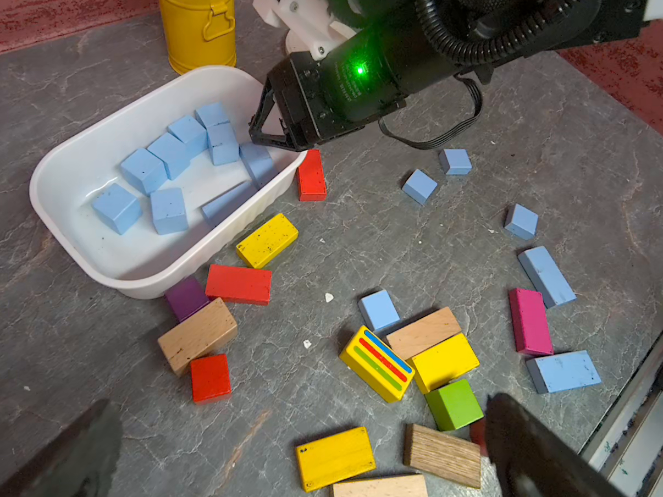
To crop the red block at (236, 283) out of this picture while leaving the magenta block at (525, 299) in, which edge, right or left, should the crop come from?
left

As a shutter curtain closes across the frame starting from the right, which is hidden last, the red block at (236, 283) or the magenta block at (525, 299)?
the red block

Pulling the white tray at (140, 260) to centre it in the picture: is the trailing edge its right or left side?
left

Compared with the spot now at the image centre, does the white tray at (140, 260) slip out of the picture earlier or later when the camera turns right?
earlier

